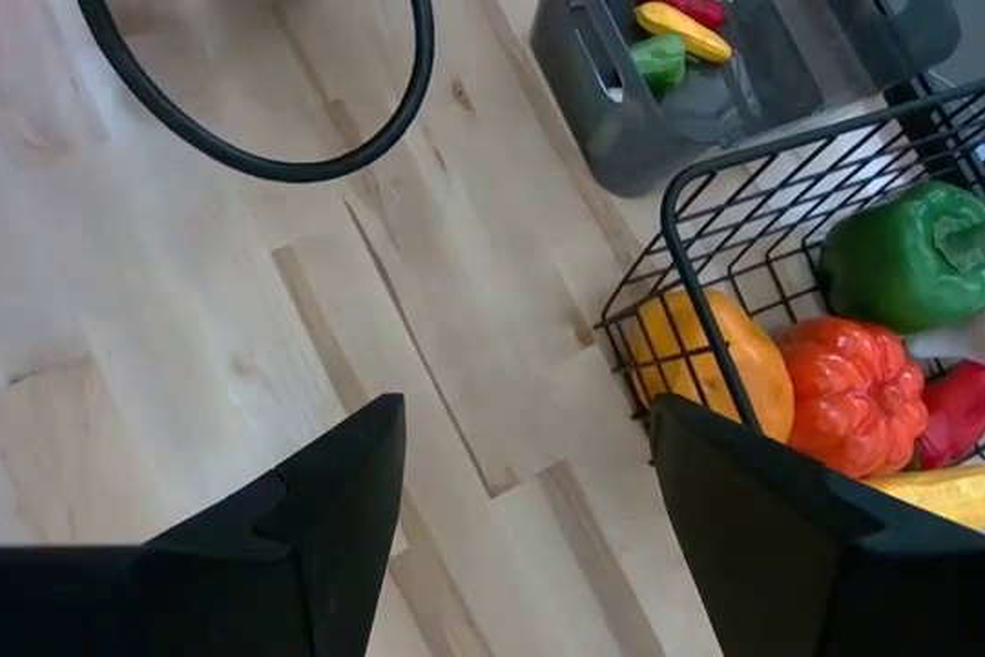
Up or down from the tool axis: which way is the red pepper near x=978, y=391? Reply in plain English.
It's down.
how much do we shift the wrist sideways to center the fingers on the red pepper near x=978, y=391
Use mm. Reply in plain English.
Something like 256 mm right.
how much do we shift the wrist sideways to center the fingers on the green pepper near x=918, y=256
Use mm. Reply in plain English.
Something like 197 mm right.
